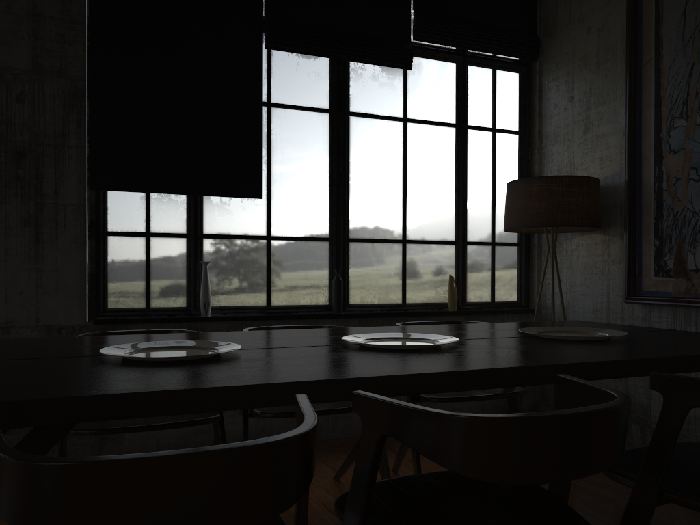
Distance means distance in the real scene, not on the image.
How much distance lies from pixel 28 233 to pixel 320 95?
239 centimetres

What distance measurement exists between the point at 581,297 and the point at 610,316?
35 centimetres

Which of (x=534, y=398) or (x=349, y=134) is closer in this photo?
(x=349, y=134)

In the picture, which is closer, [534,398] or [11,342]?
[11,342]

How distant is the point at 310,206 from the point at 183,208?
3.25 feet

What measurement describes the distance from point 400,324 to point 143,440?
6.58 ft

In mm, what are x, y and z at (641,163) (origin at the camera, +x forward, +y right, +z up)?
(4486, 2159, 876)

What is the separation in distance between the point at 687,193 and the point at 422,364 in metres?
3.02

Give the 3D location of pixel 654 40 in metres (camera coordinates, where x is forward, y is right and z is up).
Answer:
(4.38, 2.20, 1.74)

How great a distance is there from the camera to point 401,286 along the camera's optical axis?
204 inches

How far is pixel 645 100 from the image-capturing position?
14.6 ft

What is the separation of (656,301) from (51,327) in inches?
164

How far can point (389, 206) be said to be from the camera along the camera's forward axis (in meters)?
5.12

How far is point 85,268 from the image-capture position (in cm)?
413

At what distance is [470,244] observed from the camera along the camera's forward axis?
214 inches

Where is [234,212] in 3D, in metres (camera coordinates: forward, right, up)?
(4.62, -0.88, 0.53)

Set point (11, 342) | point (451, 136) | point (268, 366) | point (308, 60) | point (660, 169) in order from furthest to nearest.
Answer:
1. point (451, 136)
2. point (308, 60)
3. point (660, 169)
4. point (11, 342)
5. point (268, 366)

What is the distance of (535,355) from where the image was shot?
234 centimetres

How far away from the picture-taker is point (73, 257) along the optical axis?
4.10 meters

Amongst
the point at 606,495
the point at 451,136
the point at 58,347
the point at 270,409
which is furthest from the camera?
the point at 451,136

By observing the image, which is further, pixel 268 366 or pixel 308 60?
pixel 308 60

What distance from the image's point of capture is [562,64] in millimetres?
5330

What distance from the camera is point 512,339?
2.94 meters
